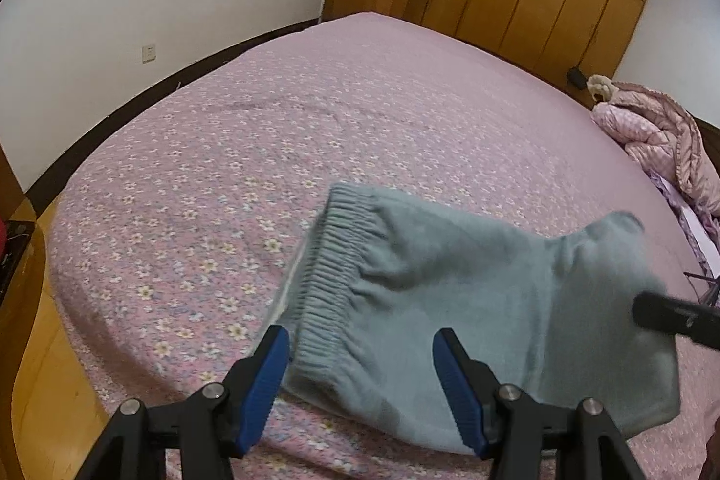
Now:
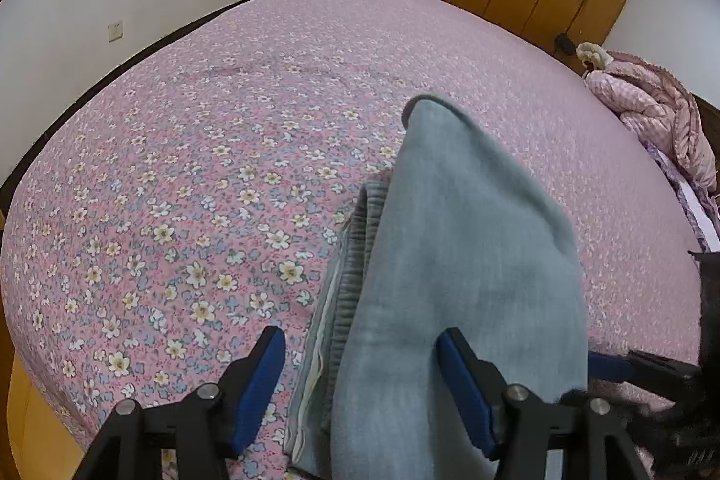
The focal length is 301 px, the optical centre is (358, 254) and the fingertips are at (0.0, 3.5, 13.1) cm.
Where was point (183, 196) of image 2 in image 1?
[206, 193]
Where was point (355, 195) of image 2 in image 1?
[326, 199]
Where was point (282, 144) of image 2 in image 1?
[280, 163]
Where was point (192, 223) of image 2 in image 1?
[210, 210]
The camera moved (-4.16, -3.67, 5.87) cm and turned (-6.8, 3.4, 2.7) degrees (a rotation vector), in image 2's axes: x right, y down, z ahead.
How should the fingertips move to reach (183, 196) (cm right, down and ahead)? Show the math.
Match in image 1: (206, 193)
Lens distortion: large, but it has little effect on this depth
Corrected for the turn = (206, 193) rotated by (6.8, -3.4, -2.7) degrees = (174, 160)
Disparity in y = 160 - 196 = -36 px
Pixels from centre = 160 - 254 = -94 px
Depth = (focal length * move down - pixels from centre * move ahead) / disparity = (301 * (-3.67) - (-94) * 5.87) / (-36) = (-1104.67 - (-551.78)) / (-36) = -552.89 / (-36) = 15.4 cm
Right of the camera ≈ -10.4 cm
Down from the camera ≈ -3.4 cm
From the fingertips = (right, down, depth) - fingertips = (-10.4, -3.4, 15.4) - (0.0, 3.5, 13.1) = (-10.4, -6.9, 2.3) cm
If I closed now, would that point be between the fingertips? no
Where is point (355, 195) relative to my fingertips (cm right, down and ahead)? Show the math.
Match in image 1: (326, 199)
Lens distortion: small
Corrected for the turn = (326, 199) rotated by (6.8, -3.4, -2.7) degrees = (303, 163)
Disparity in x = 303 - 355 = -52 px
Pixels from centre = 303 - 358 = -55 px
Depth = (focal length * move right - pixels from centre * move ahead) / disparity = (301 * (-4.16) - (-55) * 5.87) / (-52) = (-1252.16 - (-322.85)) / (-52) = -929.31 / (-52) = 17.9 cm
Right of the camera = (x - centre x) * depth / focal length = (355 - 358) * 17.9 / 301 = -0.2 cm
Down from the camera = (y - centre y) * depth / focal length = (195 - 254) * 17.9 / 301 = -3.5 cm
From the fingertips = (right, down, depth) - fingertips = (-0.2, -3.5, 17.9) - (0.0, 3.5, 13.1) = (-0.2, -7.0, 4.8) cm
If I closed now, would that point be between the fingertips? no
